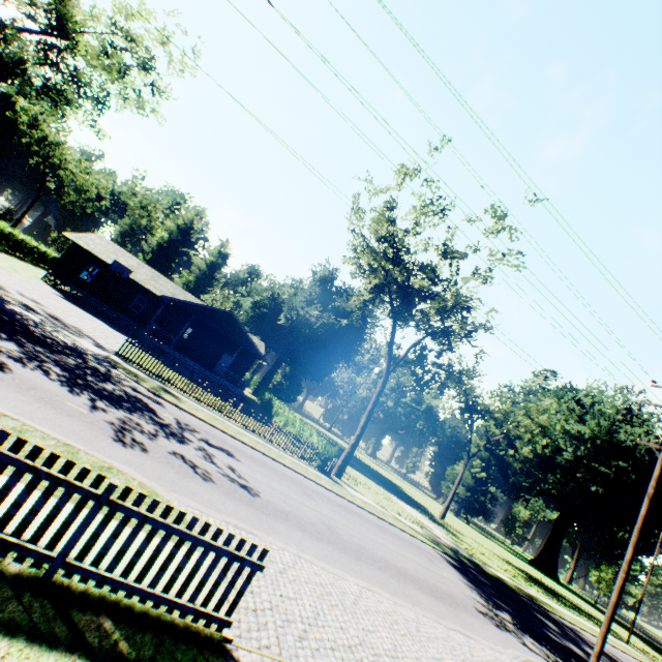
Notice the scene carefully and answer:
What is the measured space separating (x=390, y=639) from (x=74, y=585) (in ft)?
21.6

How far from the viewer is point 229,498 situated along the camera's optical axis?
30.7 ft

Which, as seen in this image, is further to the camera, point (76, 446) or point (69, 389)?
point (69, 389)

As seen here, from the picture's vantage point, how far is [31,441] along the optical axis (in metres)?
6.22

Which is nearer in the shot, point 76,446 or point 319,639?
point 319,639

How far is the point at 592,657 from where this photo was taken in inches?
428

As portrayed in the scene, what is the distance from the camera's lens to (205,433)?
1423 centimetres

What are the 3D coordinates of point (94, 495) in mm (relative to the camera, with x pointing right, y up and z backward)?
(-2962, -2068, -4148)

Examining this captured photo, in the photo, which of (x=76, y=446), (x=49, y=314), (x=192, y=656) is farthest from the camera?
(x=49, y=314)

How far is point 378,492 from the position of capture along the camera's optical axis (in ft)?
97.7

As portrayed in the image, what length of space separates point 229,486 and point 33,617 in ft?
22.5

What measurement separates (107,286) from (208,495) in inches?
1203

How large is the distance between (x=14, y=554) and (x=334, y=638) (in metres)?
5.39

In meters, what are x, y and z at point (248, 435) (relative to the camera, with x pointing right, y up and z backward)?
(-4.65, -5.94, -18.73)

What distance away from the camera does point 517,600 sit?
826 inches

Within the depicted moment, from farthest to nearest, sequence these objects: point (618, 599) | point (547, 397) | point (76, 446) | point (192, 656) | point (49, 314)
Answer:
point (547, 397)
point (49, 314)
point (618, 599)
point (76, 446)
point (192, 656)

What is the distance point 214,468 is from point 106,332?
18312 millimetres

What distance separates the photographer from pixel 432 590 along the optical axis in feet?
41.1

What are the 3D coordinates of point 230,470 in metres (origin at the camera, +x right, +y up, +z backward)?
(-3.56, -4.91, -11.67)

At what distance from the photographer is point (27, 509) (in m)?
4.68

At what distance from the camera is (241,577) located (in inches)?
244

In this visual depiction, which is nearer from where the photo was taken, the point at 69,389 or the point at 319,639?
the point at 319,639

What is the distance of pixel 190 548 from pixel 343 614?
4.53 metres
